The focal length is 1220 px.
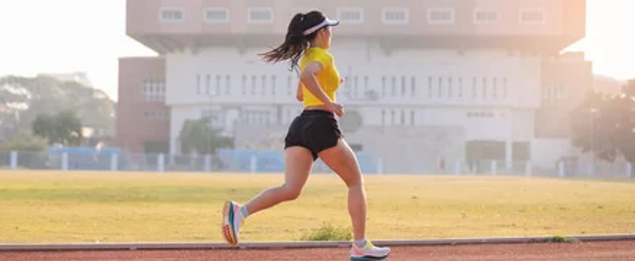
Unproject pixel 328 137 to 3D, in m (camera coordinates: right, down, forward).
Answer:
(0.08, 0.05, 8.64)

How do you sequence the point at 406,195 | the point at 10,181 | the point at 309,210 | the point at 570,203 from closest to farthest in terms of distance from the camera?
the point at 309,210
the point at 570,203
the point at 406,195
the point at 10,181

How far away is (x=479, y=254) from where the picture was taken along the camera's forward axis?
34.7 ft

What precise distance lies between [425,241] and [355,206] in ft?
9.04

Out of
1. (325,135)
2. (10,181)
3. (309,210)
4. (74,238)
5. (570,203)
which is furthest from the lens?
(10,181)

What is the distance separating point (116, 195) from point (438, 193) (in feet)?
32.8

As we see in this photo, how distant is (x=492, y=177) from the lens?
72.6 m

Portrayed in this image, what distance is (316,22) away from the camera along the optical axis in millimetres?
8881

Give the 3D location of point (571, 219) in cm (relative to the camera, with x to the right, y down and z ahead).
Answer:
(396, 139, 1926)

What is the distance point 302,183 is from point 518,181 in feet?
160

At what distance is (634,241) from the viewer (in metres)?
12.0

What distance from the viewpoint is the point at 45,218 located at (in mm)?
17893

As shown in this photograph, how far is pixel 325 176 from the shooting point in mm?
64531

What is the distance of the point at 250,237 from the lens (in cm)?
1415

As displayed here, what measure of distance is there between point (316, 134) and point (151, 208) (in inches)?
561

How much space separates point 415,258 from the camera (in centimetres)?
1010

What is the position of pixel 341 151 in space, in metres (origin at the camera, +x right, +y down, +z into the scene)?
(0.17, 0.15, 8.69)

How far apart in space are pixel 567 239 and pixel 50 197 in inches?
670

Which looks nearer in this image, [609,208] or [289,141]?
[289,141]

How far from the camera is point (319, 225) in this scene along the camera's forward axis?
1684 centimetres

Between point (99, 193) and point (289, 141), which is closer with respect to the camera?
point (289, 141)

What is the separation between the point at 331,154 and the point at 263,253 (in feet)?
6.81
